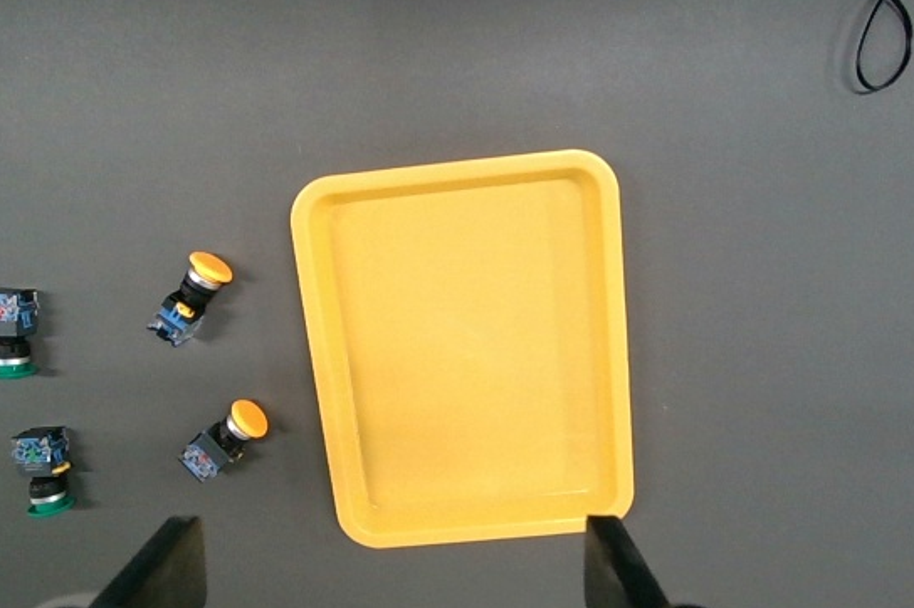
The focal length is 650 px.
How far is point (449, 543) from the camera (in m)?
0.618
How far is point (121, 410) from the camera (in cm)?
60.7
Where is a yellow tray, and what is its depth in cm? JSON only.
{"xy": [462, 291], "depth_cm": 56.4}
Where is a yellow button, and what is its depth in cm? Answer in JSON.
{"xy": [209, 266], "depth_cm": 54.4}
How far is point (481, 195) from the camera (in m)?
0.547
